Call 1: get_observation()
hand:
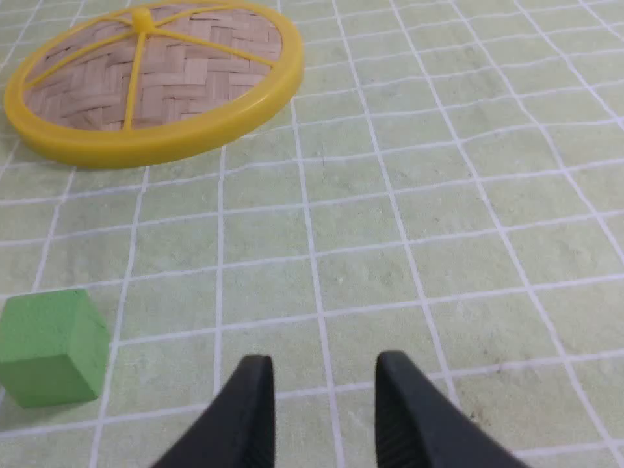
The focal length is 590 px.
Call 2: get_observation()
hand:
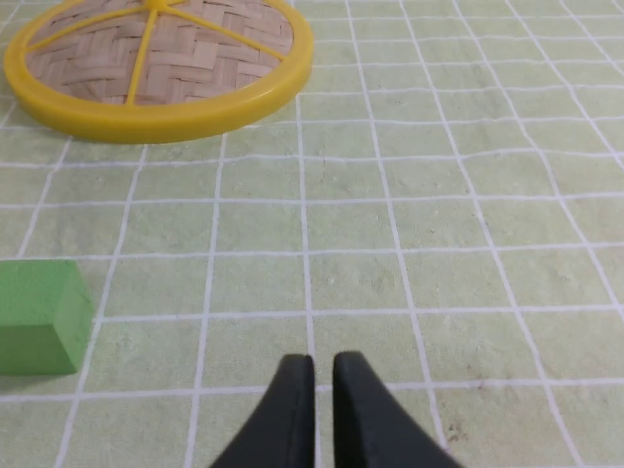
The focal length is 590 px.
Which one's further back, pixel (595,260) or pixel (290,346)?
pixel (595,260)
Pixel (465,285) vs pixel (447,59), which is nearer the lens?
pixel (465,285)
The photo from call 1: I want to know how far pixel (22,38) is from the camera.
around 539 millimetres
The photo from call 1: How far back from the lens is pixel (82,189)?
around 360 millimetres
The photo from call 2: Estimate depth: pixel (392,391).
around 242 millimetres
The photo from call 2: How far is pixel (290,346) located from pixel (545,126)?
around 238 millimetres
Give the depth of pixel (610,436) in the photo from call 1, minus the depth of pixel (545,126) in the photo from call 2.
-169 millimetres
